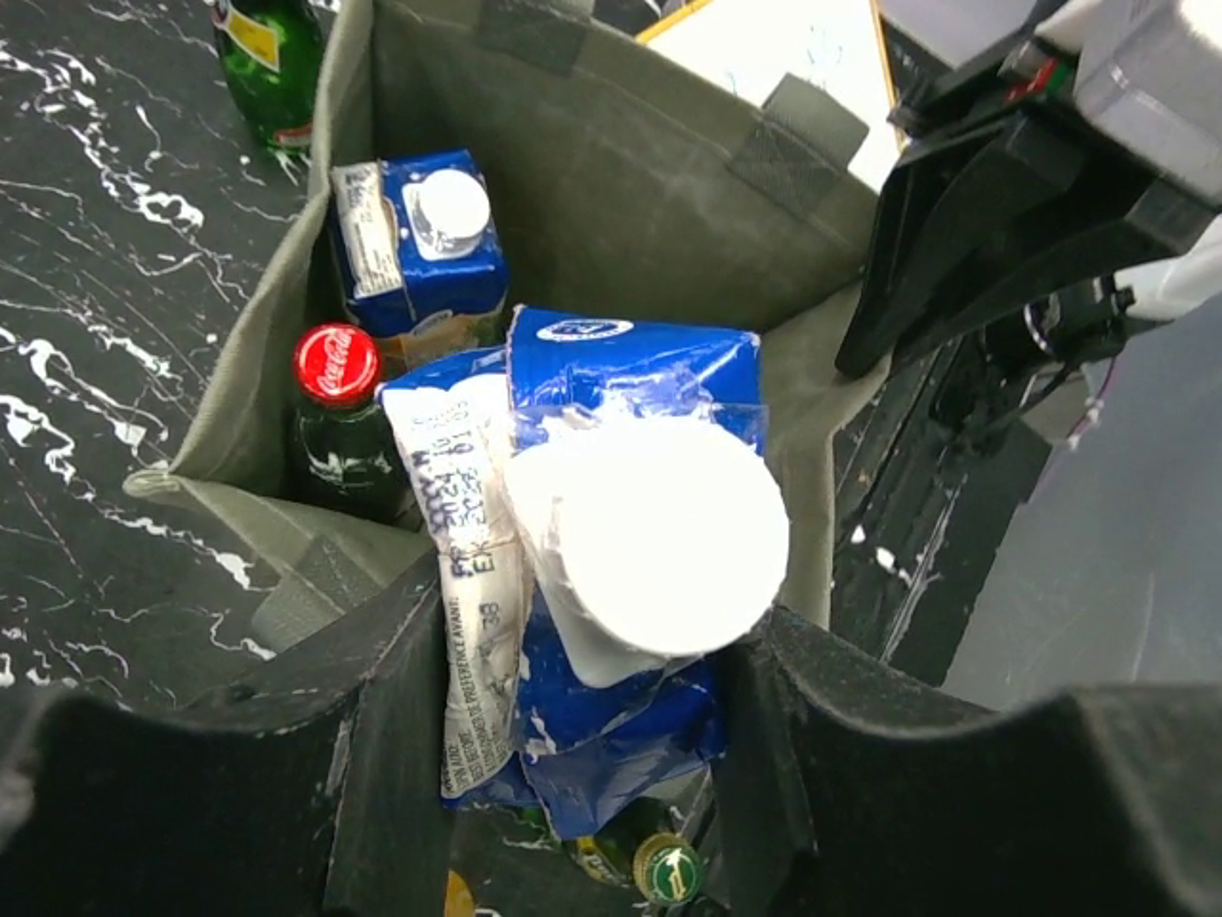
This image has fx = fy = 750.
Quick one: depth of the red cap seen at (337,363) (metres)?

approximately 0.234 m

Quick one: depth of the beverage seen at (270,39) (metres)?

approximately 0.435 m

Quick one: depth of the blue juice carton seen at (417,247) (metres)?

approximately 0.305 m

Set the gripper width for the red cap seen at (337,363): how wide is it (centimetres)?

approximately 2.6 cm

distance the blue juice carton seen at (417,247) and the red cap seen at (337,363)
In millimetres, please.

approximately 92 mm

